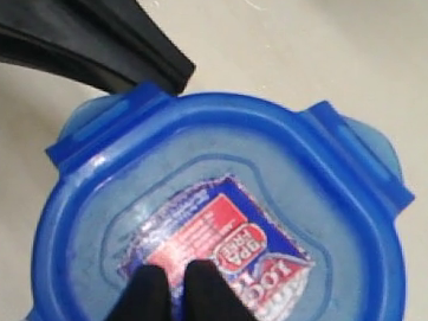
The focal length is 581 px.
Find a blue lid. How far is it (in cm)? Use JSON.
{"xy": [330, 252], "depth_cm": 13.5}
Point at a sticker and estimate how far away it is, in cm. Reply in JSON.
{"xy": [247, 252], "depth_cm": 13.4}
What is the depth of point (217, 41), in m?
0.342
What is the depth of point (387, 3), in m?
0.346
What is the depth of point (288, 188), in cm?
14.0
